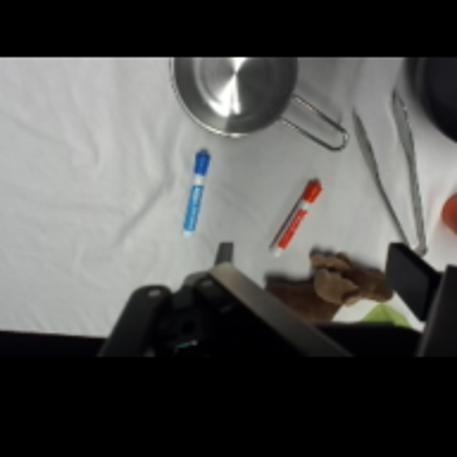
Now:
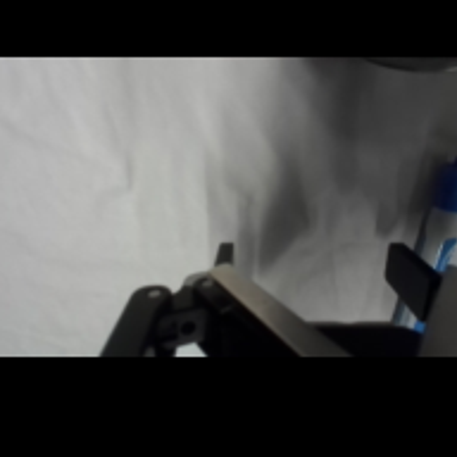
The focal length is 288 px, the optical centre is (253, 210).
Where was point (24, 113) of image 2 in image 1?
[31, 115]
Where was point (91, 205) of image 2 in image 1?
[70, 171]
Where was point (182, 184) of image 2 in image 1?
[127, 163]
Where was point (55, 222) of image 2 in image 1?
[44, 179]
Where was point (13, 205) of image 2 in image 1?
[14, 167]
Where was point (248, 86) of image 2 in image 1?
[163, 122]
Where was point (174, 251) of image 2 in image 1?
[120, 198]
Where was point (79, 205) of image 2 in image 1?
[62, 170]
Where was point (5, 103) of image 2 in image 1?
[19, 108]
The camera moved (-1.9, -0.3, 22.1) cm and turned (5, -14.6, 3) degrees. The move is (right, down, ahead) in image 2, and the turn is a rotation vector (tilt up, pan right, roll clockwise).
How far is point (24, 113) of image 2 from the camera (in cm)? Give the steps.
In image 1: (31, 115)
Lens distortion: small
Corrected for the turn = (31, 115) rotated by (-5, 14.6, -3) degrees = (131, 161)
Disparity in x = 131 - 24 = 107 px
Pixels from centre = 131 - 253 = -122 px
Depth = (focal length · move right - pixels from centre · move ahead) / disparity = (288 · (-1.9) - (-122) · 22.1) / 107 = (-547.2 - (-2696.2)) / 107 = 2149 / 107 = 20.1 cm
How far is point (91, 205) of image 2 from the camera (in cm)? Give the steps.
In image 1: (70, 171)
Lens distortion: small
Corrected for the turn = (70, 171) rotated by (-5, 14.6, -3) degrees = (160, 206)
Disparity in x = 160 - 91 = 69 px
Pixels from centre = 160 - 253 = -93 px
Depth = (focal length · move right - pixels from centre · move ahead) / disparity = (288 · (-1.9) - (-93) · 22.1) / 69 = (-547.2 - (-2055.3)) / 69 = 1508.1 / 69 = 21.9 cm
